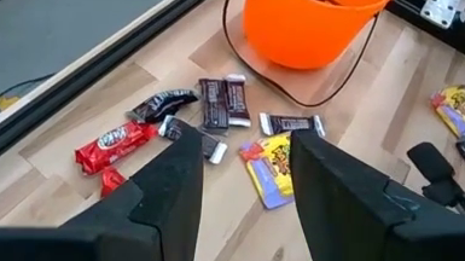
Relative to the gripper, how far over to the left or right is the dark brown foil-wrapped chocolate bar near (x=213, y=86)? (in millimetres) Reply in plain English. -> To line the gripper up with the dark brown foil-wrapped chocolate bar near (x=213, y=86), it needs to move 11 millimetres to the left.
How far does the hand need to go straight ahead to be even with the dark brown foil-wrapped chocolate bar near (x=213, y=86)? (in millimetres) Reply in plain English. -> Measured along the approach axis, the fingertips are short of the dark brown foil-wrapped chocolate bar near (x=213, y=86) by 358 millimetres.
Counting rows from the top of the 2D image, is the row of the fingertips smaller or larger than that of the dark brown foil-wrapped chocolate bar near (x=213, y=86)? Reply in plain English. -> The row number is larger for the fingertips.
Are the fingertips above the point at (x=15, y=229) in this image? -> Yes.
